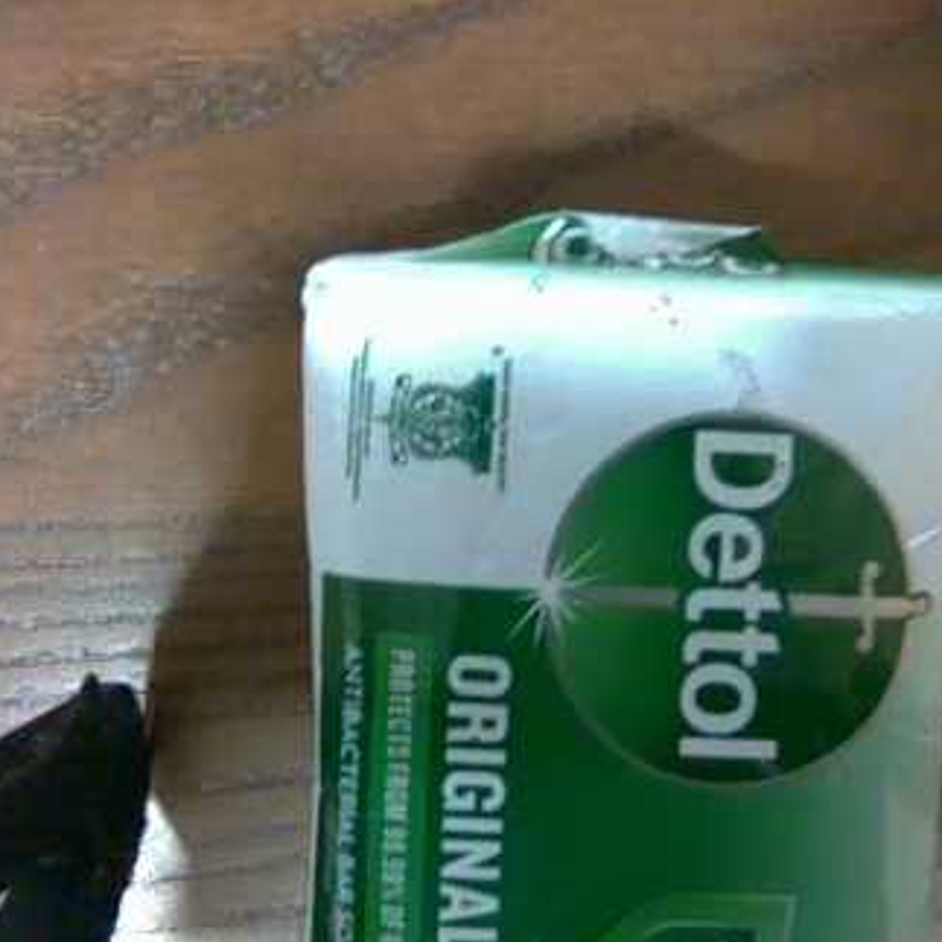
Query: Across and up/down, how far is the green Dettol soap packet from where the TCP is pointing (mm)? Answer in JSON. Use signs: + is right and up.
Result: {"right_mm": 6, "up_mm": 33}
